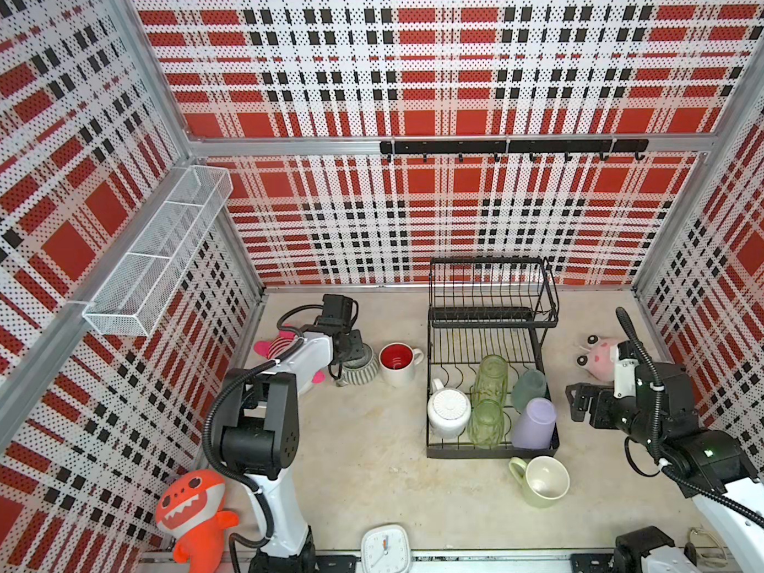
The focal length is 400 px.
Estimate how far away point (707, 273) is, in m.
0.981
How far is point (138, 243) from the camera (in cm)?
72.5
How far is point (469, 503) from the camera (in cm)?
83.7
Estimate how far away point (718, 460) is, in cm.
48.1
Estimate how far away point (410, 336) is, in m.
1.117
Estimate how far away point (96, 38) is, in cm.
69.0
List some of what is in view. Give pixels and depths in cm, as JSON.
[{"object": "green transparent glass mug", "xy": [485, 424], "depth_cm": 84.8}, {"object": "white ceramic mug", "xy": [449, 410], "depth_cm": 85.3}, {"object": "white mug red inside", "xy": [397, 361], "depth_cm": 103.4}]
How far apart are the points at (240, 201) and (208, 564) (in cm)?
82.1
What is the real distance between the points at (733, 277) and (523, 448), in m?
0.599
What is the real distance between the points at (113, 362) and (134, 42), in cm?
58.9
